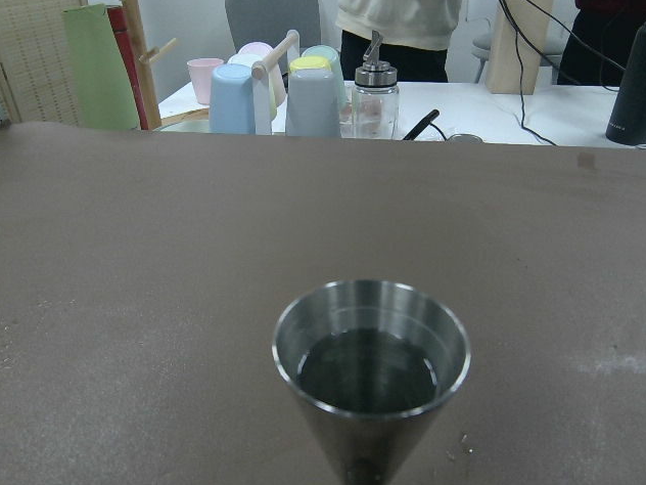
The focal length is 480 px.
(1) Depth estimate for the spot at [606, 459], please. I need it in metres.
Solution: 0.209 metres.
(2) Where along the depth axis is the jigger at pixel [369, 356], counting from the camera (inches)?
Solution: 5.3 inches.
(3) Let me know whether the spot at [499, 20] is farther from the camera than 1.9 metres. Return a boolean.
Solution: False
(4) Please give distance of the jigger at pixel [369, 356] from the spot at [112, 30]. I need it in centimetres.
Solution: 61.1 centimetres.
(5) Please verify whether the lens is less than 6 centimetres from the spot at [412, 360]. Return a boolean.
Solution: False
